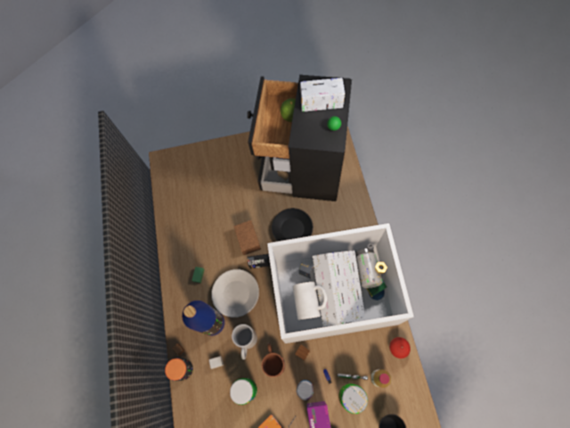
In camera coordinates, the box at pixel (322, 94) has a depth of 4 feet.
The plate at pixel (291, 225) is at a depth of 5 feet.
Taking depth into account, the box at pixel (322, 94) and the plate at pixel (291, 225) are 2 feet apart.
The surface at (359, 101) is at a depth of 9 feet.
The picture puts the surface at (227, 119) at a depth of 9 feet.
